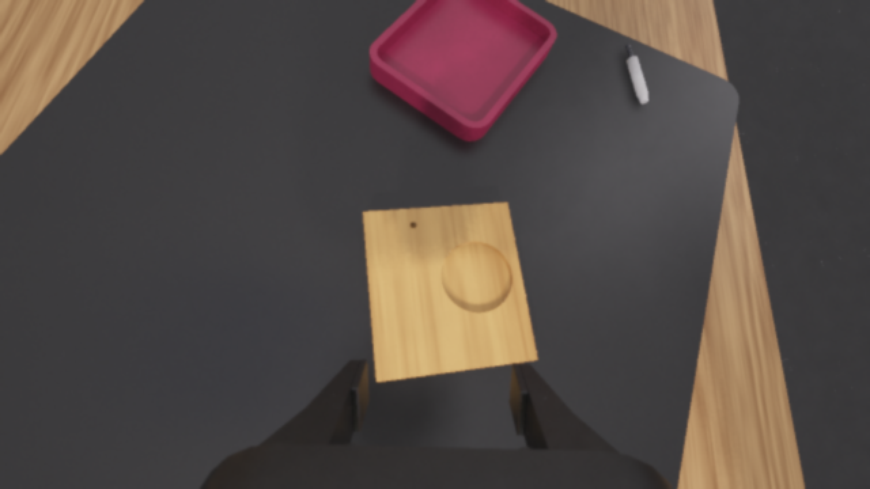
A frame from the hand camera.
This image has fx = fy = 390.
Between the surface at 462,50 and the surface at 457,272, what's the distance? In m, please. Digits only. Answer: 0.166
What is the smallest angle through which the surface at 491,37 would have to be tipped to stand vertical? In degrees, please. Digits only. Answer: 90
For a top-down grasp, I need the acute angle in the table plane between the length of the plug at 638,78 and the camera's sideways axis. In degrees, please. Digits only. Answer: 84
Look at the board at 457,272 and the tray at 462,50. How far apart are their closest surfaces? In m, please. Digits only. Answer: 0.053
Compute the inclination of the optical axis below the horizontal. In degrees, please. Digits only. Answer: 71
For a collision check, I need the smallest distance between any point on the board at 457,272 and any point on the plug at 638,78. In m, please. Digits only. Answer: 0.147
